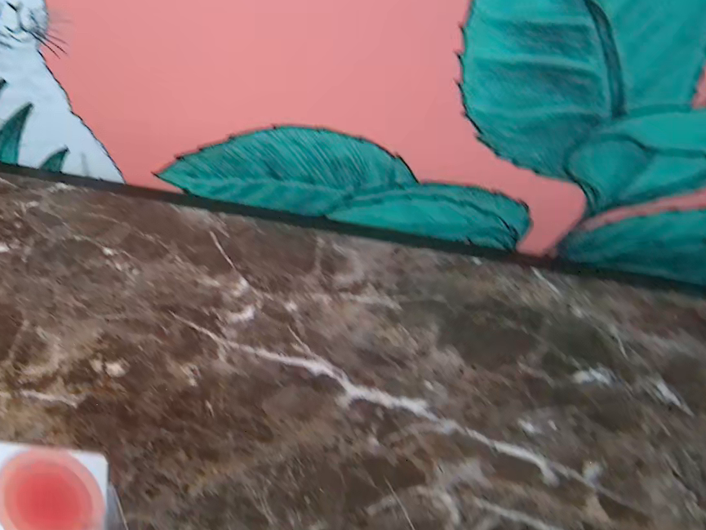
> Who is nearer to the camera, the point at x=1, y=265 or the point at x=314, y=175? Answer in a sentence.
Pretty sure it's the point at x=1, y=265.
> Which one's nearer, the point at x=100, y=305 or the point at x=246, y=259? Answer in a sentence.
I'd say the point at x=100, y=305.
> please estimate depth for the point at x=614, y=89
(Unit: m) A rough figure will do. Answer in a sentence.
That's 0.46 m.
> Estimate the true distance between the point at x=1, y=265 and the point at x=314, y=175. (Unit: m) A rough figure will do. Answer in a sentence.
It's about 0.28 m.
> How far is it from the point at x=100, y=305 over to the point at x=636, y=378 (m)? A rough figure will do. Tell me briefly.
Straight line: 0.40 m.
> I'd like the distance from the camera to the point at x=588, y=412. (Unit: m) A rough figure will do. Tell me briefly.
0.43 m, roughly.
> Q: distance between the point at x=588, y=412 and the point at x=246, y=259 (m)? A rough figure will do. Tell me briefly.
About 0.27 m apart.
